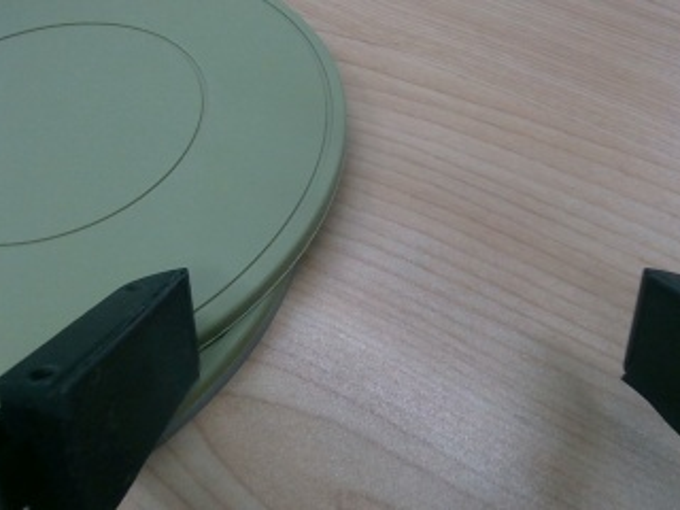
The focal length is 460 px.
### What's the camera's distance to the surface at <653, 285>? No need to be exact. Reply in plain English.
It's about 0.07 m away.

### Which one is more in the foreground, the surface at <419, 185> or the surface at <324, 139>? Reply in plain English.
Should be the surface at <324, 139>.

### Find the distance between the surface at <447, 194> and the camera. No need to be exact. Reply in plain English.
I'd say 0.13 m.

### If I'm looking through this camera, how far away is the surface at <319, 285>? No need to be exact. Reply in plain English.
The camera is 0.12 m from the surface at <319, 285>.

